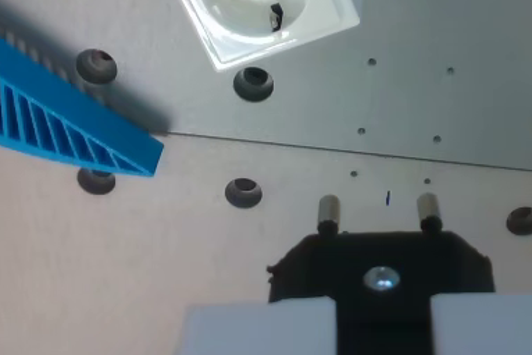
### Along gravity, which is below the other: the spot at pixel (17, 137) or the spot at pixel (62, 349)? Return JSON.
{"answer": "spot at pixel (62, 349)"}

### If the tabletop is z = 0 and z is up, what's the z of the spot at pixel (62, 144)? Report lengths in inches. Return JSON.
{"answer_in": 1.1}

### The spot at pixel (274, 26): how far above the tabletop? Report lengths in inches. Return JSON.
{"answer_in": 1.9}

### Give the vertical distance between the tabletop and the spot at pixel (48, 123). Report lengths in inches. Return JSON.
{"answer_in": 1.1}

